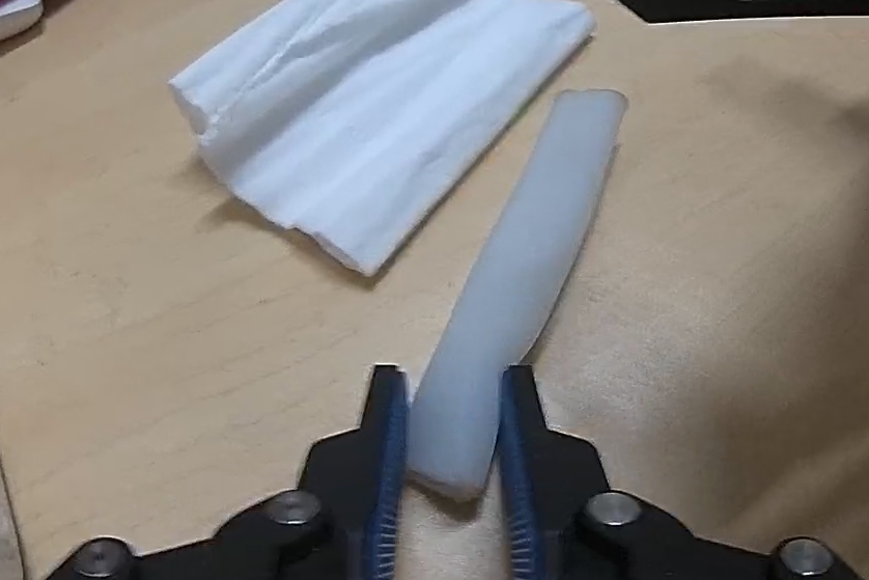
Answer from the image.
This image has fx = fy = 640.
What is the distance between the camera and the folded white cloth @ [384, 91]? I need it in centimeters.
Depth: 17.3cm.
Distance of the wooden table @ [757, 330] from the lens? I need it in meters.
Around 0.137m.
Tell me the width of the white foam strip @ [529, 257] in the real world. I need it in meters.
Best guess: 0.020m.
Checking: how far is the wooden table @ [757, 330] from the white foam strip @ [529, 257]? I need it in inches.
It's about 2.3in.
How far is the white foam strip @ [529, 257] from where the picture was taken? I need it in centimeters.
About 13.8cm.
